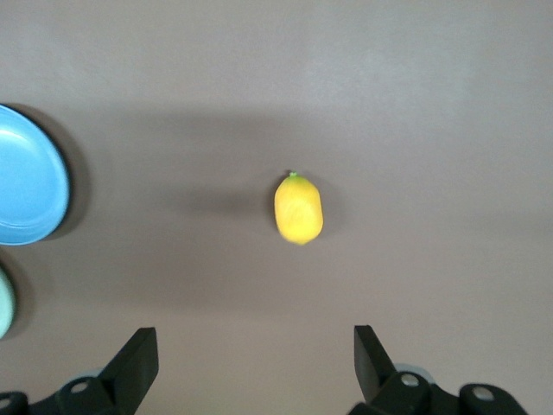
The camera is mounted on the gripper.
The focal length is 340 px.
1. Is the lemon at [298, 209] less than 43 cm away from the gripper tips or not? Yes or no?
yes
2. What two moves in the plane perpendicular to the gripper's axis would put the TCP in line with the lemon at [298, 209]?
3.7 cm right / 3.1 cm up
